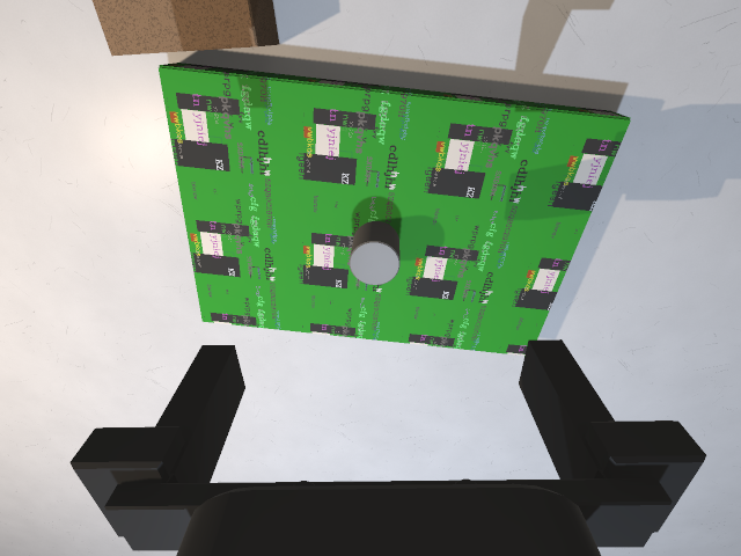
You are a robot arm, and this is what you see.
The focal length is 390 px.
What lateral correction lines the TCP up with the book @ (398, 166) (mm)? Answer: Right 11 mm.
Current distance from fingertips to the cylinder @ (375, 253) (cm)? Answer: About 8.6 cm.
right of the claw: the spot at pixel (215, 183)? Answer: No.
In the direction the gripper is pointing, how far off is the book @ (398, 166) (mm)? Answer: About 111 mm.
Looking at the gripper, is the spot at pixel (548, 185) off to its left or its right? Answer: Right.
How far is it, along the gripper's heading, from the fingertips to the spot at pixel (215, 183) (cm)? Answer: About 11.7 cm.
